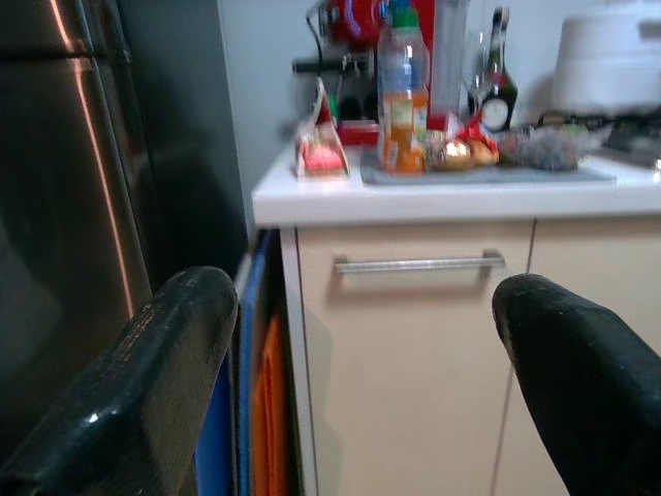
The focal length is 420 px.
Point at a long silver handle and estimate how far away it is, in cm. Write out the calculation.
Pixel: (492, 258)
Opposite edges: (335, 266), (504, 258)
Span in pixels = √((504 − 335)² + (266 − 258)²) = 169 px
Physical span ≈ 21.2 cm
Depth = focal length × physical span ÷ span in pixels = 420 × 21.2 ÷ 169 = 52.7 cm
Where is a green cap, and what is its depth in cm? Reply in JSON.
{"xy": [405, 18], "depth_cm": 47.8}
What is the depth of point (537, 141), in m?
0.51
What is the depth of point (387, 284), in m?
0.55
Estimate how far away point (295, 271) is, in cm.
54.1
